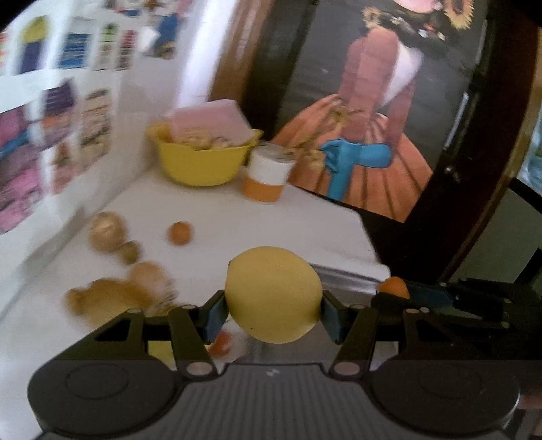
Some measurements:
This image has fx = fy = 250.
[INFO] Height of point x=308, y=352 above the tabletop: 0.0 inches.
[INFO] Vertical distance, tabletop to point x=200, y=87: 6.9 inches.
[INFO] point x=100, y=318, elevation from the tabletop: 1.6 inches.
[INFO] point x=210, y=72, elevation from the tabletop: 8.5 inches.
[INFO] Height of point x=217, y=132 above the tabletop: 4.4 inches.
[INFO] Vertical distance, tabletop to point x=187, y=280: 0.0 inches.
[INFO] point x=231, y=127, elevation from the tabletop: 4.6 inches.
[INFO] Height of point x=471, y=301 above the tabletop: 5.8 inches.
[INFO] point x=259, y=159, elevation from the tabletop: 3.3 inches.
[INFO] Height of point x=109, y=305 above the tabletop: 1.9 inches.
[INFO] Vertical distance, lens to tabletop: 8.8 inches.
